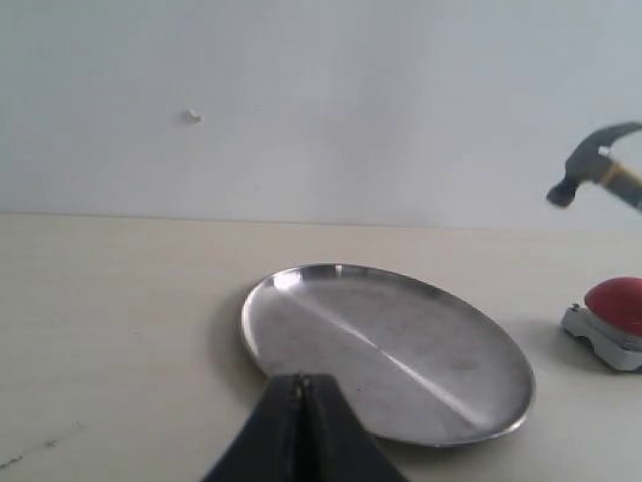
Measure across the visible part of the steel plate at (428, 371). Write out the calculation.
Actual size ~ 26.0 cm
Opposite edges: (256, 286), (523, 419)
Size in pixels = sqrt((523 - 256)**2 + (419 - 286)**2) = 298 px
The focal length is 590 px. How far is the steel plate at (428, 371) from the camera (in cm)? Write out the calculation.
Depth = focal length * actual size / size in pixels = 590 * 26.0 / 298 = 51.5 cm
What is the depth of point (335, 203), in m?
0.761
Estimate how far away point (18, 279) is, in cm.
52.8
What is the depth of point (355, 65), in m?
0.671
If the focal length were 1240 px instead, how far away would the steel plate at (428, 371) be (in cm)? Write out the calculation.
Depth = focal length * actual size / size in pixels = 1240 * 26.0 / 298 = 108.2 cm
